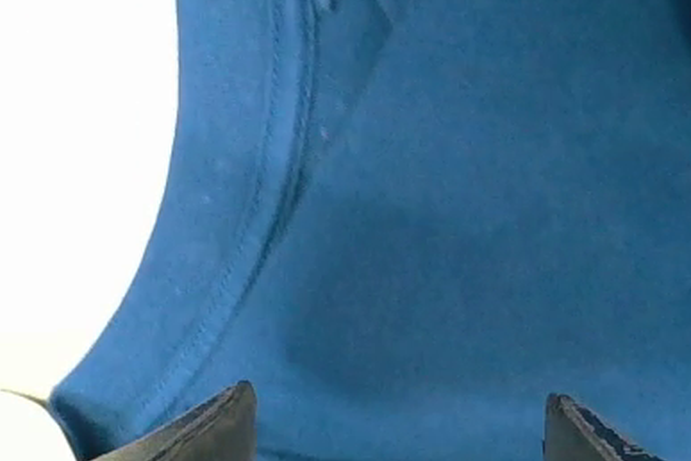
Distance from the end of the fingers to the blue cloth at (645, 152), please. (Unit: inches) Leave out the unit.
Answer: 2.9
